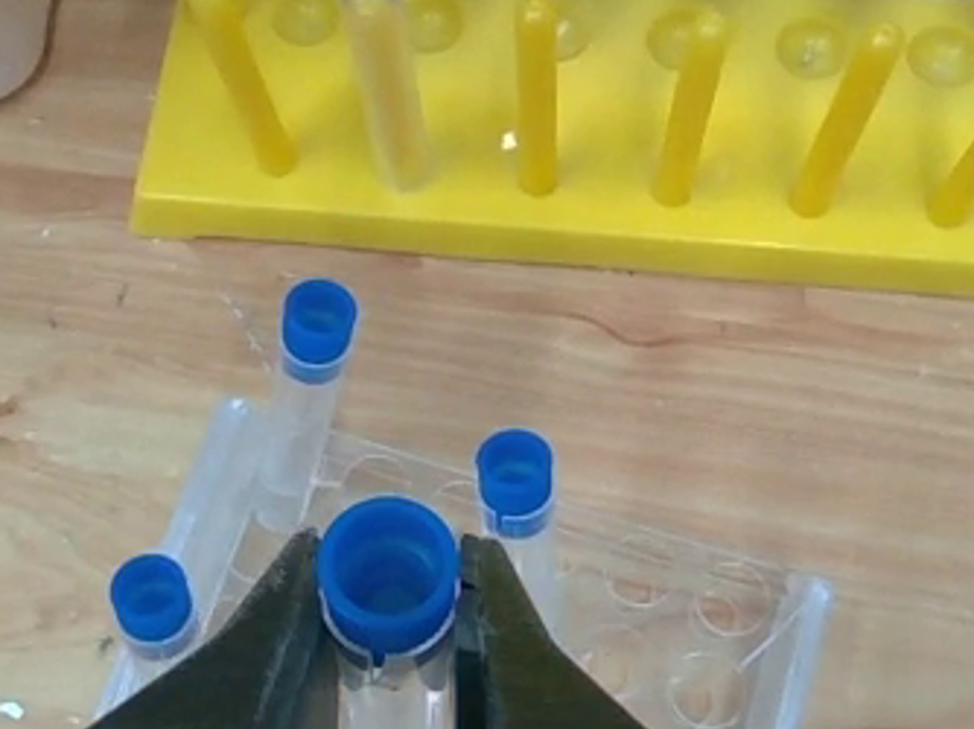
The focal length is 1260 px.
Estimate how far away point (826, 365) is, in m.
0.297
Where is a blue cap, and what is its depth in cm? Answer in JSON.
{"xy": [389, 561], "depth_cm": 11.5}
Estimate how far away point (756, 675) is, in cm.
27.5
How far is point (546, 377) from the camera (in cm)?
30.1
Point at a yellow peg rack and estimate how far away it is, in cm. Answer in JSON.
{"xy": [820, 138], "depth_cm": 26.6}
